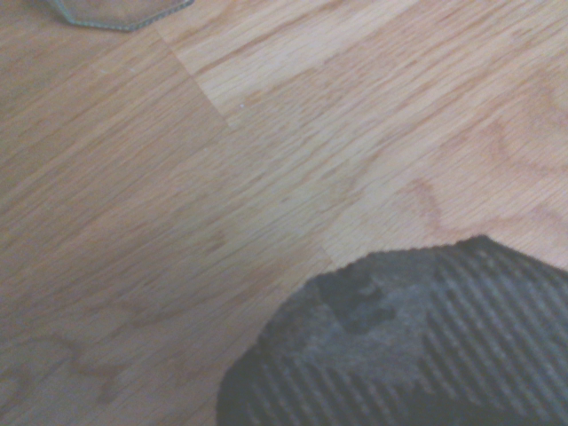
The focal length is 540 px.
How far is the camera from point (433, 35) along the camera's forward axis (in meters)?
0.198

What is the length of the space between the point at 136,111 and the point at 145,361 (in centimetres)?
8.2

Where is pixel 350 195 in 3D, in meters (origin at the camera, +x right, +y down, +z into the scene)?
(0.022, -0.004, 0.180)

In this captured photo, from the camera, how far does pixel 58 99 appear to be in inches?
7.26

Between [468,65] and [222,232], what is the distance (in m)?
0.107

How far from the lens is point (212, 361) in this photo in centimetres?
16.5

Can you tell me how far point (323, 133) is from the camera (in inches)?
7.29

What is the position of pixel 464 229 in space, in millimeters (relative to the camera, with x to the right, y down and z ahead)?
(59, 7, 178)

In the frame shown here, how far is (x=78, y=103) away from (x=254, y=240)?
0.076 meters

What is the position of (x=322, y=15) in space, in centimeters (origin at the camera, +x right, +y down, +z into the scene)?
(1.4, -7.0, 19.8)

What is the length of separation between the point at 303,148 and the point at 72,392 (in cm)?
10.4

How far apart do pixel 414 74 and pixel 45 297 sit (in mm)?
144

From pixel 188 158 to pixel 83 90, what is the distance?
0.044 m

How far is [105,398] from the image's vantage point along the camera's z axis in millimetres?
161

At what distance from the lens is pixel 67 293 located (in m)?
0.168

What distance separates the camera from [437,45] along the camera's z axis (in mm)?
197

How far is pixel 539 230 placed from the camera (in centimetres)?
18.0

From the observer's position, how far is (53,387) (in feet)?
0.529
